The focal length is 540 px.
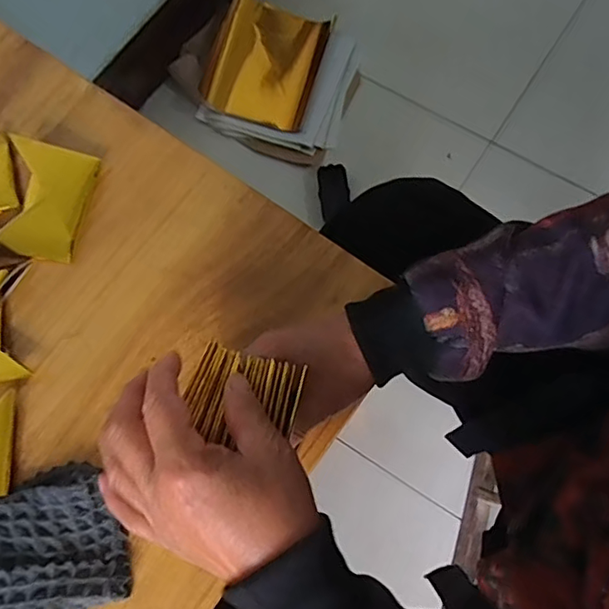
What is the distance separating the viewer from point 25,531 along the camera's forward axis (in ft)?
1.24

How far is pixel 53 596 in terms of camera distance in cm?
36.4

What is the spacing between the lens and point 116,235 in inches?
18.13

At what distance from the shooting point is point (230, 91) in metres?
1.06

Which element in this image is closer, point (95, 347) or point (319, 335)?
point (319, 335)

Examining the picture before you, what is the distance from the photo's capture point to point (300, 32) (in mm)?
1055

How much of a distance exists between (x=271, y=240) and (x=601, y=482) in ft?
0.97

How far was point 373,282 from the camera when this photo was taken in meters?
0.43

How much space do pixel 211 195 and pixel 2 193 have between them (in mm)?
176

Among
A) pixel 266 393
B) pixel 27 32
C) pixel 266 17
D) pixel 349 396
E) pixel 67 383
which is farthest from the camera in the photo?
pixel 266 17

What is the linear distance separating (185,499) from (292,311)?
0.20 metres

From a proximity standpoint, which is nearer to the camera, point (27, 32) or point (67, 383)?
point (67, 383)

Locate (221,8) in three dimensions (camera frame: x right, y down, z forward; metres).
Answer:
(-0.153, -0.550, 1.069)

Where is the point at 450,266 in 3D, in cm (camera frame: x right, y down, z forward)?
(9.1, -2.3, 33.7)

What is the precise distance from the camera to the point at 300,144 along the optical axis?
98.9 centimetres

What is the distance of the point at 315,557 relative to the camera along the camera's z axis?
0.798 feet

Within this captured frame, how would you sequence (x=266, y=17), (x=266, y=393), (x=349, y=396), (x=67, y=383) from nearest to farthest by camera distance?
(x=266, y=393) < (x=349, y=396) < (x=67, y=383) < (x=266, y=17)

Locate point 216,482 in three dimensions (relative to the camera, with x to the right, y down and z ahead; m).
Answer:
(-0.040, 0.082, 0.245)

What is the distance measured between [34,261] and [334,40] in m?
0.80

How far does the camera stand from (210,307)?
0.43m

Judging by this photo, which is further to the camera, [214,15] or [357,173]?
[214,15]

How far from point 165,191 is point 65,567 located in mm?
295

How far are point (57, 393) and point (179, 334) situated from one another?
0.10 metres
